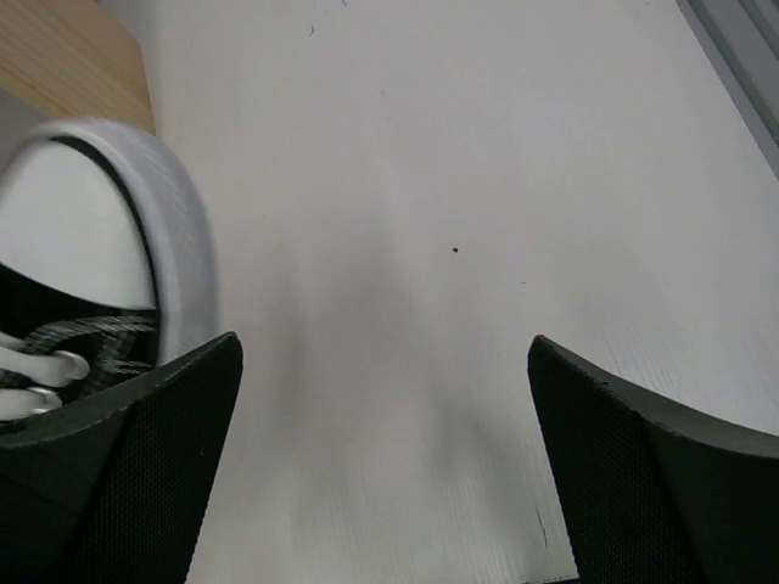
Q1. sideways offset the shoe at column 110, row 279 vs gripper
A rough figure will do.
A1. Left 10 centimetres

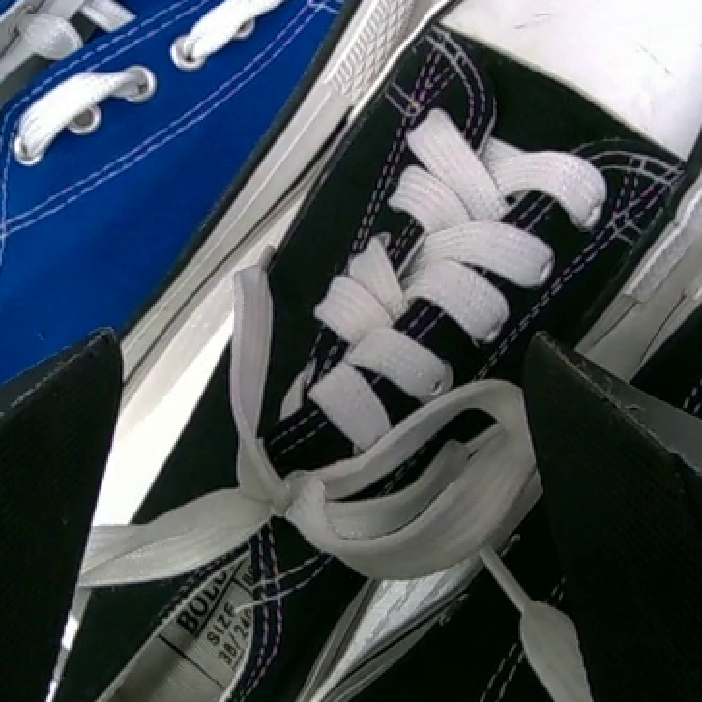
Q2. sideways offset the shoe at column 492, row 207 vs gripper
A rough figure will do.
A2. Right 4 centimetres

